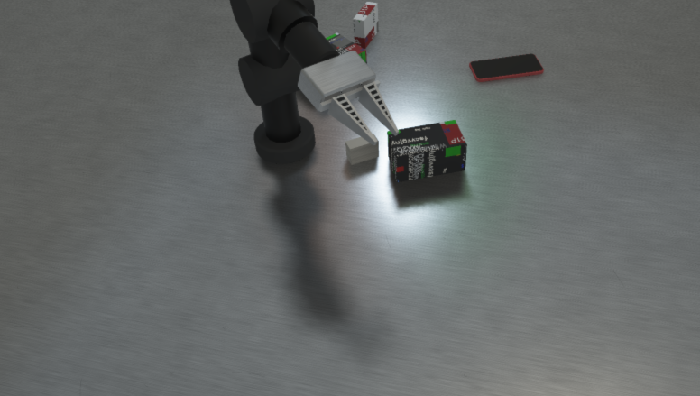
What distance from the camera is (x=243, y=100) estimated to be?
1454mm

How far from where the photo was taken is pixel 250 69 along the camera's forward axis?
3.824 feet

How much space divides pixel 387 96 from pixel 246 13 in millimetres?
510

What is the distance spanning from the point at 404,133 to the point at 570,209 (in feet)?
1.040

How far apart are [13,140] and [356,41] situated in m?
0.756

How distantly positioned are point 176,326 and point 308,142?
0.430 m

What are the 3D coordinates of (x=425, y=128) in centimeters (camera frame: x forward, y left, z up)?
(124.6, -13.7, 12.6)

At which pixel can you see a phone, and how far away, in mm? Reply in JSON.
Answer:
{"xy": [506, 68], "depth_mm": 1462}

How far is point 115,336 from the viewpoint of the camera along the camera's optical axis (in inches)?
40.90

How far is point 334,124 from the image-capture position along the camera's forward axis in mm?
1373

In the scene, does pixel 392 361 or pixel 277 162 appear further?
pixel 277 162

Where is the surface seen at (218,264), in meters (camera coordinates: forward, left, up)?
(1.128, 0.215, -0.110)

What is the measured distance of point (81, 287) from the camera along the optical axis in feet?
3.650

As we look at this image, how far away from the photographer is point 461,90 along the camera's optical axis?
1.428m

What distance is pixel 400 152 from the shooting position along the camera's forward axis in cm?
120.2

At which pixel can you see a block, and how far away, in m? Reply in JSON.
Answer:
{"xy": [361, 150], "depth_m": 1.268}

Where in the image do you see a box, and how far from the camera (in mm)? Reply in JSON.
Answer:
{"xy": [427, 151], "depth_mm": 1202}

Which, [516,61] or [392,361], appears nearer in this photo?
[392,361]

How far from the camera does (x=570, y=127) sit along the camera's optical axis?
1319 millimetres

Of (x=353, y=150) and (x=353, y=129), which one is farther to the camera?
(x=353, y=150)
